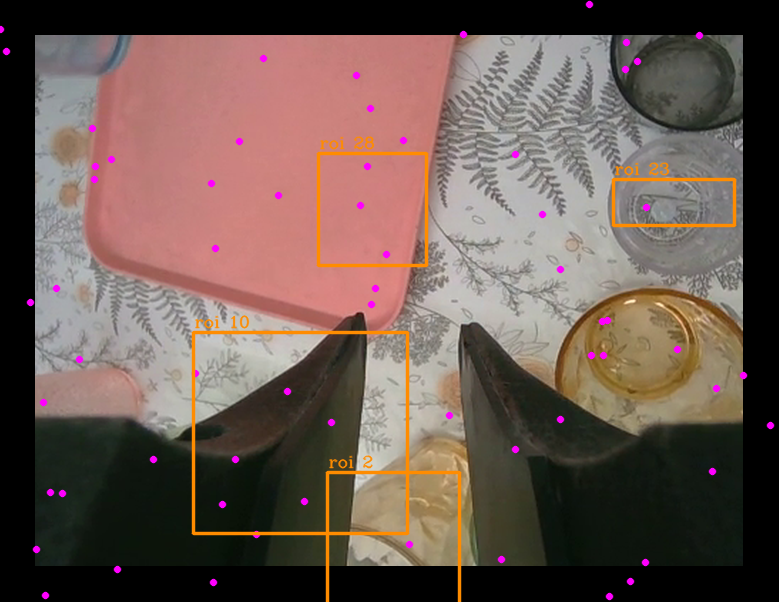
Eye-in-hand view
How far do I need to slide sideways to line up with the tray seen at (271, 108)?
left: 10.0 cm

